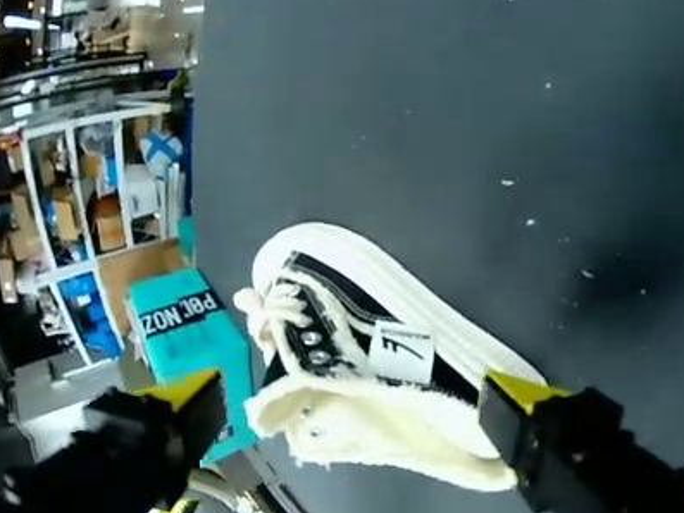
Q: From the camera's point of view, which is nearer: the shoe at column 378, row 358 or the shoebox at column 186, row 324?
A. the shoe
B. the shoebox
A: A
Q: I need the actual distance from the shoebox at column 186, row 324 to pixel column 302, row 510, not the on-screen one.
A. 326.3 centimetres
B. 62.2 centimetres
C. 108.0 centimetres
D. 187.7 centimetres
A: C
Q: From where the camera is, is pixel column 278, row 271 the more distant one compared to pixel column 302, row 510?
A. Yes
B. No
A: B
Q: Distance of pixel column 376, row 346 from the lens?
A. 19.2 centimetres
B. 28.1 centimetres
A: A
